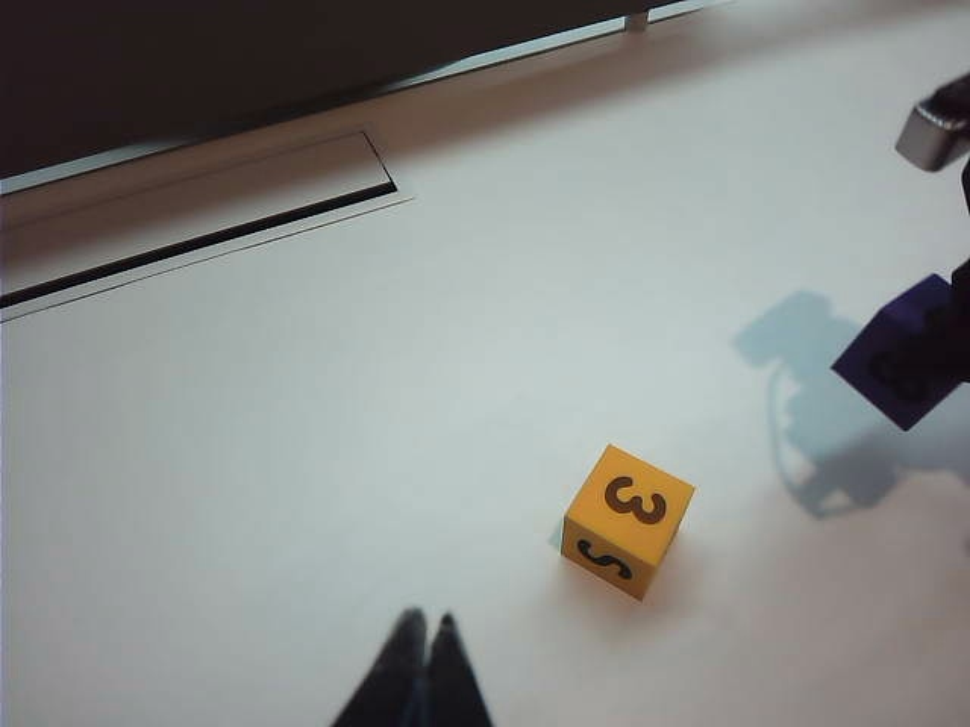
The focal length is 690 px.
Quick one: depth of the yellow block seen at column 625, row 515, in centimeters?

35.2 centimeters

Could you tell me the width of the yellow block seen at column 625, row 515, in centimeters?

5.1 centimeters

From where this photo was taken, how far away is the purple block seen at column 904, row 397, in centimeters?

35.5 centimeters

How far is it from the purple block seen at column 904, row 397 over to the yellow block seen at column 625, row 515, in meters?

0.156 meters

